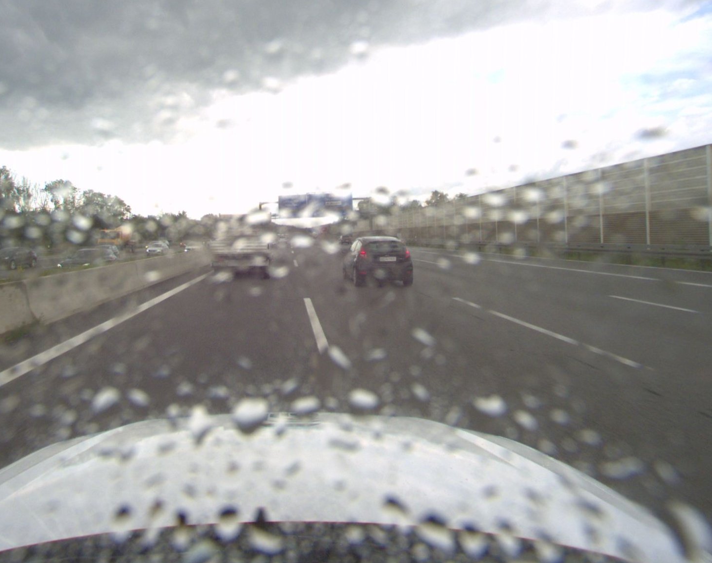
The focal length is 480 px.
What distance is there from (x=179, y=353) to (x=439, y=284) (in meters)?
10.3

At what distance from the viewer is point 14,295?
707 centimetres

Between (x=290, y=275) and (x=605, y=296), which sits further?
(x=290, y=275)

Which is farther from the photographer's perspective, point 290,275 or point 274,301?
point 290,275

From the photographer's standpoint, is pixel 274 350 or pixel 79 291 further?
pixel 79 291

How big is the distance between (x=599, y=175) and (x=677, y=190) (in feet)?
21.0

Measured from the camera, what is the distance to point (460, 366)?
5870 mm

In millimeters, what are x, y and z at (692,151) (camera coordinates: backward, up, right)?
(-27281, 6767, 16759)

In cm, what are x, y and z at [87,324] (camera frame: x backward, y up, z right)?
(-777, -77, -476)

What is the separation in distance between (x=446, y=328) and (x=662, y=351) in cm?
270

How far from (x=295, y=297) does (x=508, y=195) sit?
132 feet

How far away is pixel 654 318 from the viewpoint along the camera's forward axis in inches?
376

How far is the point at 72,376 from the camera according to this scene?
16.4 ft

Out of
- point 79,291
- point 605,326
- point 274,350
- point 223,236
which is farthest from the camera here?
point 223,236

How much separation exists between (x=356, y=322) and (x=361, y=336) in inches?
50.2

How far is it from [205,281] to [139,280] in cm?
283

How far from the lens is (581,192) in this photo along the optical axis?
120ft

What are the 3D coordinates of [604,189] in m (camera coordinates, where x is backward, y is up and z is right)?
(-33.99, 6.09, 15.69)

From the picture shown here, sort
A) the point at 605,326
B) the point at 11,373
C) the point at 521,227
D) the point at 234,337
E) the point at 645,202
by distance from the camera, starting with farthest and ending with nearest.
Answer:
the point at 521,227
the point at 645,202
the point at 605,326
the point at 234,337
the point at 11,373

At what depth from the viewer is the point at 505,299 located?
1172cm

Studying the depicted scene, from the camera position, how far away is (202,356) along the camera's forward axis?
19.5 feet

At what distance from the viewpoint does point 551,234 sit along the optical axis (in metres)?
40.6

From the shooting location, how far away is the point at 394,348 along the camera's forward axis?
6.68m
